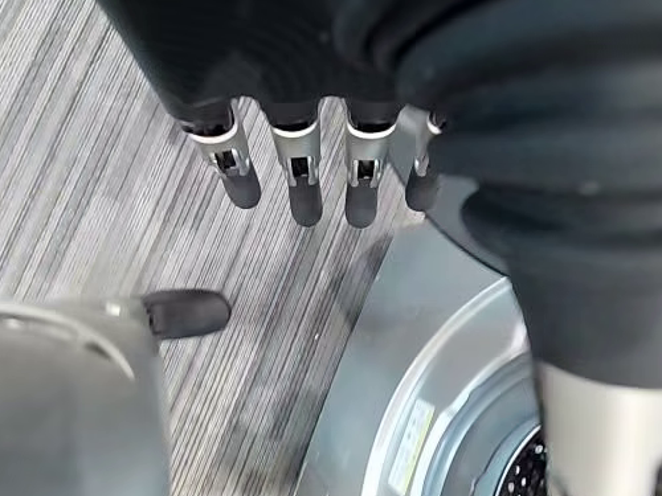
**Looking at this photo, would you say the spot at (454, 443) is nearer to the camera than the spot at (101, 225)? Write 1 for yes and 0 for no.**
1

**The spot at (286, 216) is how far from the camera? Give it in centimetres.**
Maybe 56.3 centimeters.

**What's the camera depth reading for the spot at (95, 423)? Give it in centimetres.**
That's 18.6 centimeters.

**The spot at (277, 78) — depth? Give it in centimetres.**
Its depth is about 8.1 centimeters.

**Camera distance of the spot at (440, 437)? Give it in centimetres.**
About 34.9 centimeters from the camera.

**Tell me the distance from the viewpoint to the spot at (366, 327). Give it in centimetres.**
Around 55.0 centimeters.

